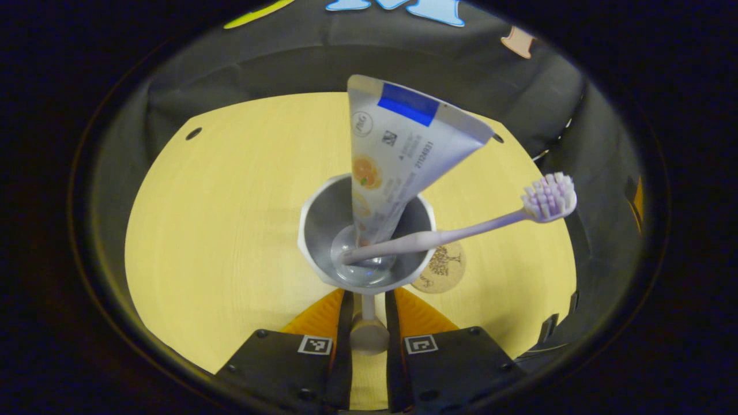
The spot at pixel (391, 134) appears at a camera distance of 0.060 meters.
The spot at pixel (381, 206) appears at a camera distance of 0.088 meters.
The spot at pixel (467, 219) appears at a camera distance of 0.292 meters.
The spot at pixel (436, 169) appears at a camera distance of 0.064 meters.
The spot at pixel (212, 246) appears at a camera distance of 0.203 meters.
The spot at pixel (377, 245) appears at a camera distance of 0.109 meters.
